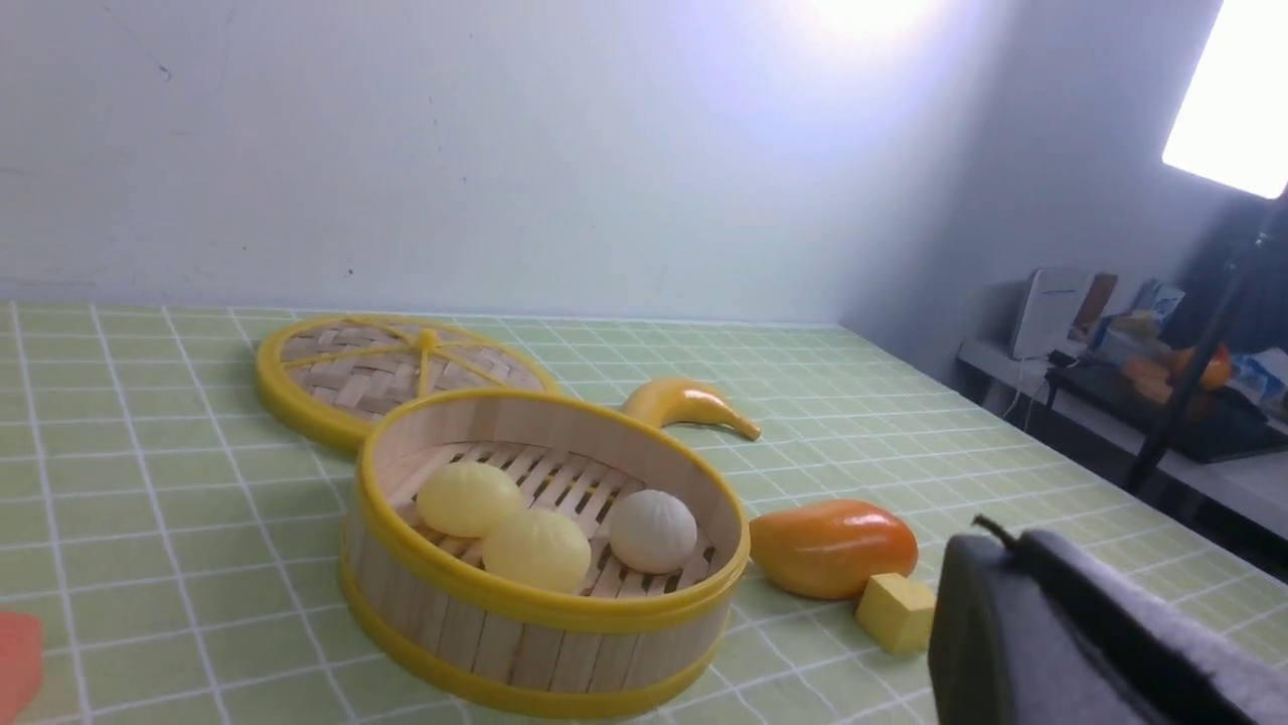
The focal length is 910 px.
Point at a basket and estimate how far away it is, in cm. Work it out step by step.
Location: (538, 653)
Edges: (351, 511), (730, 598)
Size in pixels = √((730 - 351)² + (598 - 511)²) = 389 px
Actual size ≈ 19.4 cm
Distance = focal length × actual size / size in pixels = 910 × 19.4 / 389 = 45.4 cm
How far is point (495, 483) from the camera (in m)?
0.490
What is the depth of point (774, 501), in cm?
69.4
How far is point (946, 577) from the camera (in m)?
0.112
